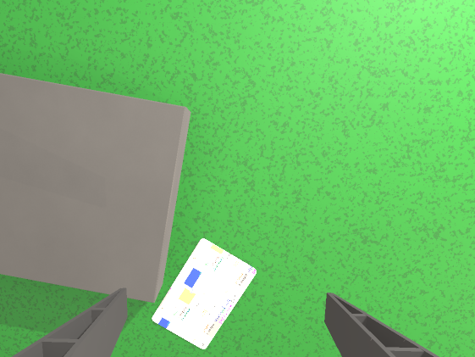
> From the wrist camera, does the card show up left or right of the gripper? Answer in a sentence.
Relative to the end effector, the card falls on the left.
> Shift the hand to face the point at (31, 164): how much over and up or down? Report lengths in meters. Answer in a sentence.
Depth aside, aligning with the point at (31, 164) needs a move of 0.133 m left and 0.069 m up.
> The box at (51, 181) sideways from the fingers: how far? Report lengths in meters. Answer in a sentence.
Lining my fingers up with the box takes a sideways move of 0.120 m left.
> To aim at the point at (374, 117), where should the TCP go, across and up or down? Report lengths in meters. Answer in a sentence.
To aim the arm at the point at (374, 117), jog it 0.114 m right and 0.103 m up.
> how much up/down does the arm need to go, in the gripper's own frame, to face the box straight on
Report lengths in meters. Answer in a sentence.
From the hand camera's perspective, the box is offset from the gripper centerline by 0.058 m up.
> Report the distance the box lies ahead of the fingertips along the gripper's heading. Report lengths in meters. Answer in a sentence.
Along the gripper's pointing direction, the box lies ahead of the fingertips by 0.060 m.
